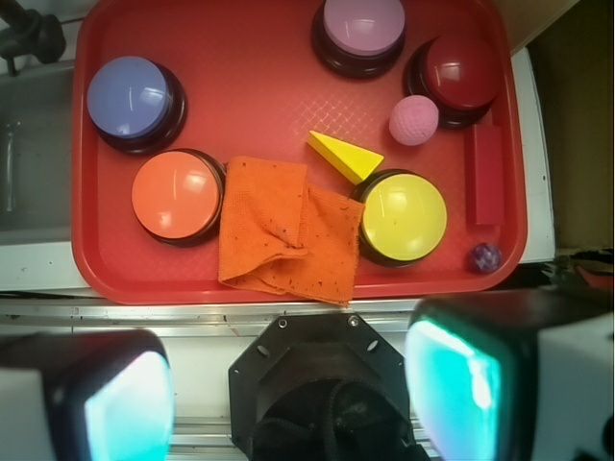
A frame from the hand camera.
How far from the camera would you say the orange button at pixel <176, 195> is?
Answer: Approximately 24 cm
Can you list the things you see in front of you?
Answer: I see several round buttons, a cloth, a triangular block, a rectangular block and two small balls on a tray.
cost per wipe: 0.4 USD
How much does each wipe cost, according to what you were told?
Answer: Each wipe costs 0.4 USD.
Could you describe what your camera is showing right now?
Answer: My camera is looking down at a red tray holding colourful dome-topped buttons, an orange cloth, a couple of blocks and two small balls, with my gripper at the bottom of the view.
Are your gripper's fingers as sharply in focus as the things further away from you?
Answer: No, the fingers look blurry while the things further away are fairly sharp.
